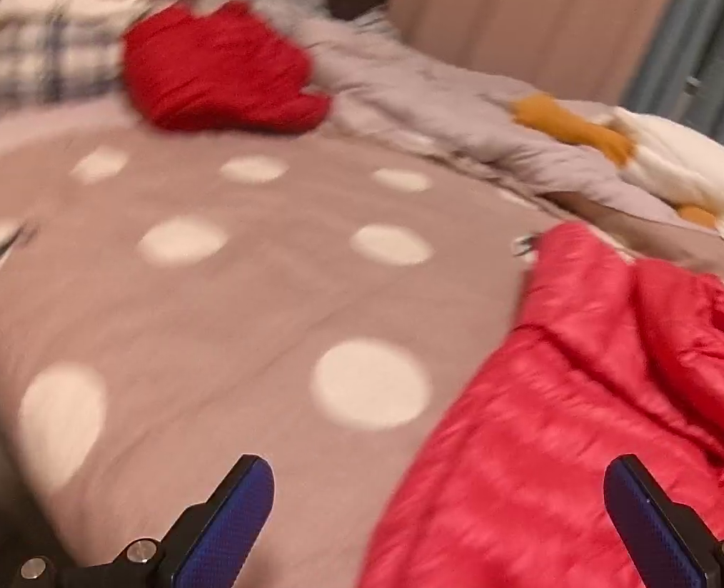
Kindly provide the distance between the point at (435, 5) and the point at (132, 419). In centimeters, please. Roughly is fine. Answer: approx 172cm
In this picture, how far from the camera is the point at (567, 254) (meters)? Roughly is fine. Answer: About 0.33m.
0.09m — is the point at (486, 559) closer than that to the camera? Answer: no
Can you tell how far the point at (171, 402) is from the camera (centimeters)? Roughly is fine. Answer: 21cm, roughly.
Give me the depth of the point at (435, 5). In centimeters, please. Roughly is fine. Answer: Around 141cm.
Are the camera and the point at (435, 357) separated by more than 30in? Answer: no
